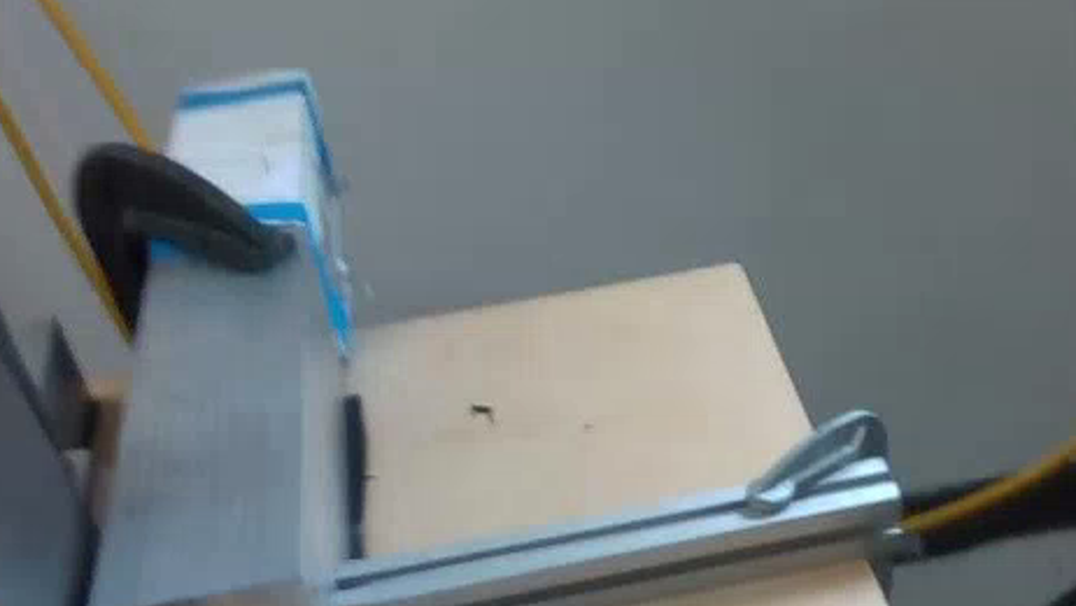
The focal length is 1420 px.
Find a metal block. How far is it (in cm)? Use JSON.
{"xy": [222, 546], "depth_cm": 53.6}
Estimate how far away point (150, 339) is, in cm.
65.8
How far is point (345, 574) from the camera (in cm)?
59.0
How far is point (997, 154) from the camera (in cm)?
144.5
